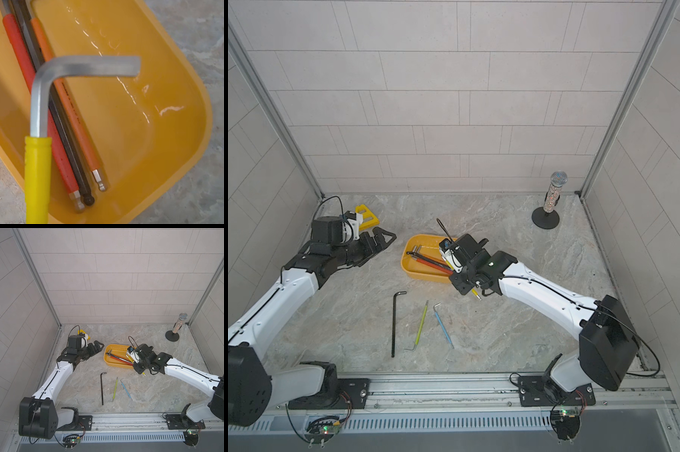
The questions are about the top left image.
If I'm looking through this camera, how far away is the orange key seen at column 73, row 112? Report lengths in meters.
0.238 meters

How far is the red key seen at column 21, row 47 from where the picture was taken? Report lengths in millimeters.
233 millimeters

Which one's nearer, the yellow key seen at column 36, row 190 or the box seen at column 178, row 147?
the yellow key

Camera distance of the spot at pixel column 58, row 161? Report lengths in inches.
8.6 inches

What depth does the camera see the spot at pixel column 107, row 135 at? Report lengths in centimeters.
25.3 centimeters

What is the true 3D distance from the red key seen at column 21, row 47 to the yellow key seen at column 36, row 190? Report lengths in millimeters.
195 millimeters

